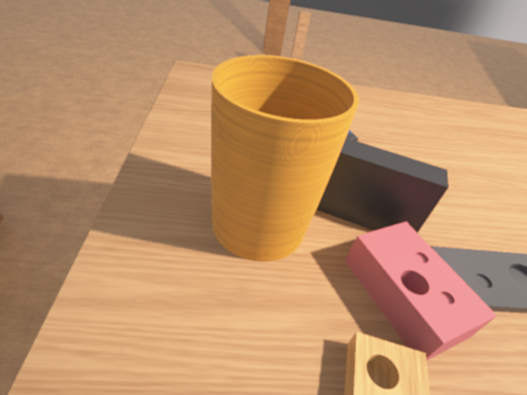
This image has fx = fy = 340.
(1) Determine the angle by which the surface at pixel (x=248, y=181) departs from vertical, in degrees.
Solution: 2
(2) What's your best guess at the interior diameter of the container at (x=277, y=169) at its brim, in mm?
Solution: 119
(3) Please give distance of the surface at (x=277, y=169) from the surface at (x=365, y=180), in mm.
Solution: 157
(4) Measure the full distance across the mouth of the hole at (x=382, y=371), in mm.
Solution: 27
